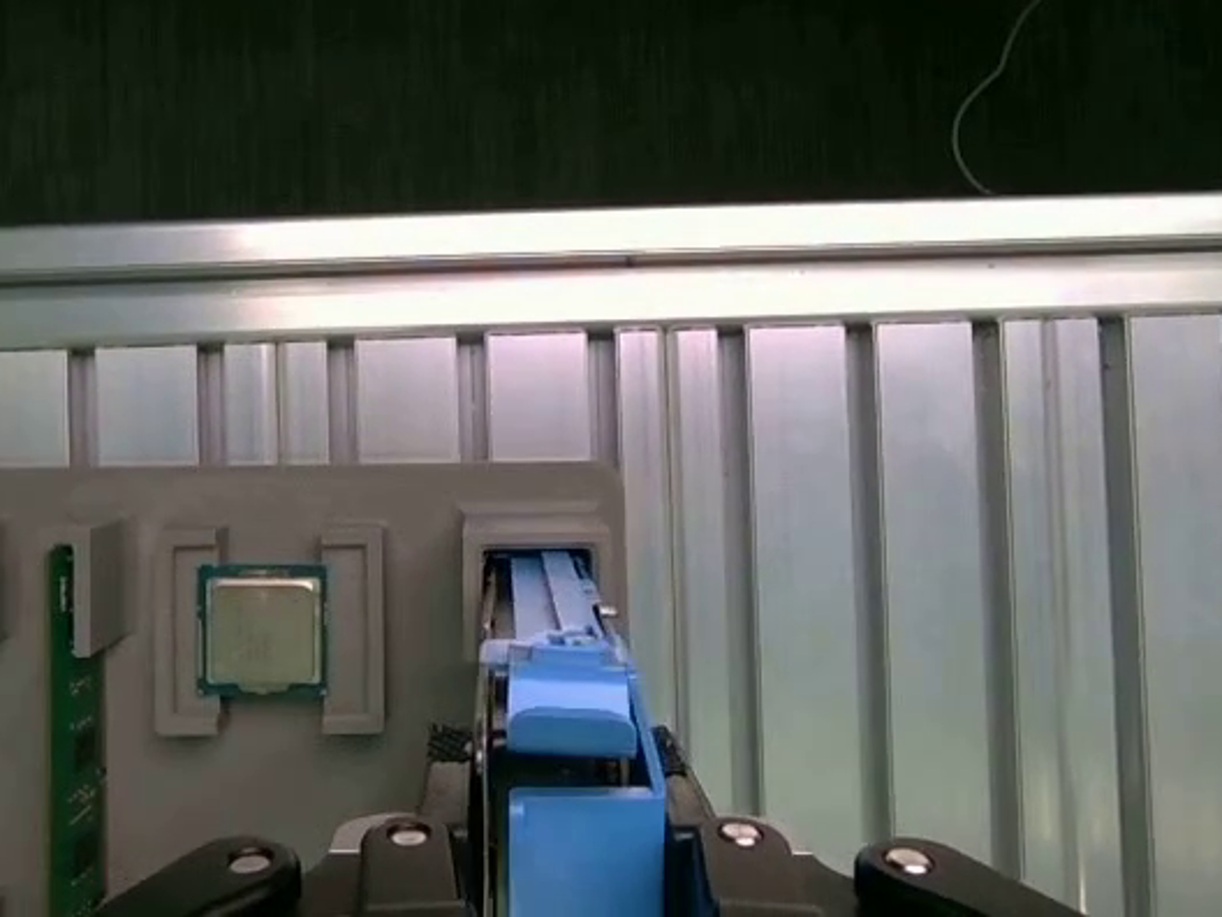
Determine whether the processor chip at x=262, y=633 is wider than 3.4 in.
Nope.
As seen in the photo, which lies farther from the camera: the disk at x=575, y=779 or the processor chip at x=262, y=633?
The processor chip is further away.
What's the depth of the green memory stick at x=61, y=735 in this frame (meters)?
Maybe 0.247 m.
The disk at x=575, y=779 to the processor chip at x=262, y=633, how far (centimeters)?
They're about 15.2 cm apart.
